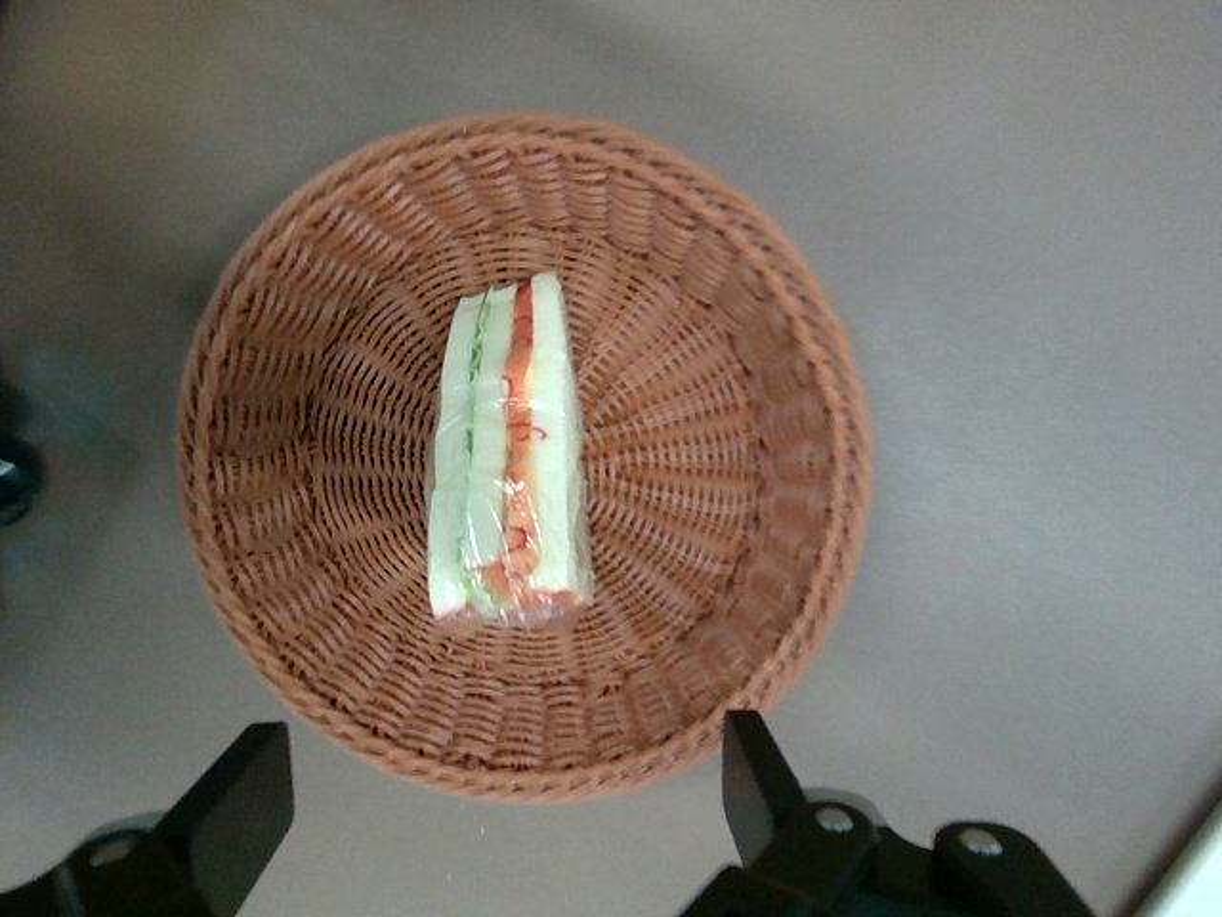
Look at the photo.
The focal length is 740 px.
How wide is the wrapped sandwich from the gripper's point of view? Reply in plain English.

About 52 millimetres, judging by the image.

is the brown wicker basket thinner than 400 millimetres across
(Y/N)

Y

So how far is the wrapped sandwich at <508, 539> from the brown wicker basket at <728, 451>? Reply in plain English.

About 141 millimetres, straight-line.

